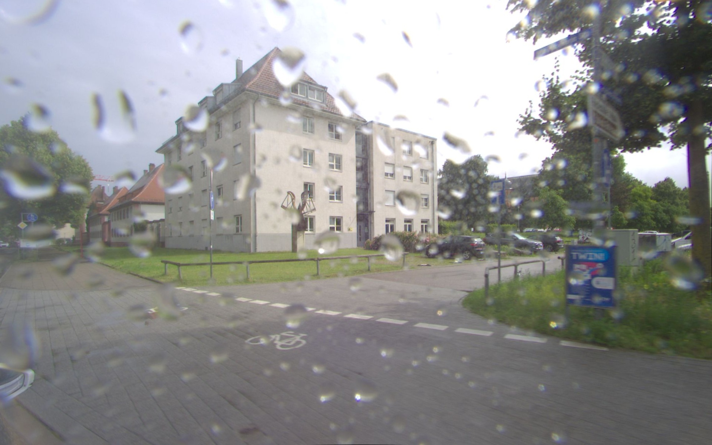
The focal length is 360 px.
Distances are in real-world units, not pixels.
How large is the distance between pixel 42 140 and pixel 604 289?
123ft

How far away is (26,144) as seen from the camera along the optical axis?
92.4ft

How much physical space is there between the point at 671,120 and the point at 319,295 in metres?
8.31

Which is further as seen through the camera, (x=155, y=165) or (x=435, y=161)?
(x=155, y=165)

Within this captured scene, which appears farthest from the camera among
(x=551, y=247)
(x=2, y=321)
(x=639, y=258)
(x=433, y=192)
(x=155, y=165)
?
(x=155, y=165)

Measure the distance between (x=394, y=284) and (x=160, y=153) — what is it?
143 ft

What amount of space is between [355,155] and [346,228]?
6719 mm

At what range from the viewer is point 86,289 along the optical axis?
11278 millimetres

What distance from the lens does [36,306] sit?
836 cm

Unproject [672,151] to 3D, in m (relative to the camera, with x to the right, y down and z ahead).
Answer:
(7.05, -1.67, 8.11)

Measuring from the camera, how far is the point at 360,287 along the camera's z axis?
35.8 feet

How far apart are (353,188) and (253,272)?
20913 mm

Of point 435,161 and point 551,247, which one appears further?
point 435,161

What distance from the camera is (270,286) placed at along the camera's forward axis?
11.1 m

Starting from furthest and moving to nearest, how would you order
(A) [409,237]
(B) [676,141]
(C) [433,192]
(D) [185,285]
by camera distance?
(C) [433,192]
(A) [409,237]
(D) [185,285]
(B) [676,141]

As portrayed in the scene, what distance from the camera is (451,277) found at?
13.6 m

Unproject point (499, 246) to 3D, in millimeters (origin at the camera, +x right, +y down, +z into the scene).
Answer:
(10767, 1251, 27415)

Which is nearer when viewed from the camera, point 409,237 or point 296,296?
point 296,296

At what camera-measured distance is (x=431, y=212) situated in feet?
138

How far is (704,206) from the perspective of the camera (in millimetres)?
6998

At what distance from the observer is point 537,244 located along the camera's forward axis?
87.5 feet

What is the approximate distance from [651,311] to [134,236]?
66961 millimetres

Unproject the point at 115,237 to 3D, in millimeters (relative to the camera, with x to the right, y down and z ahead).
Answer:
(-48081, 1619, 72511)
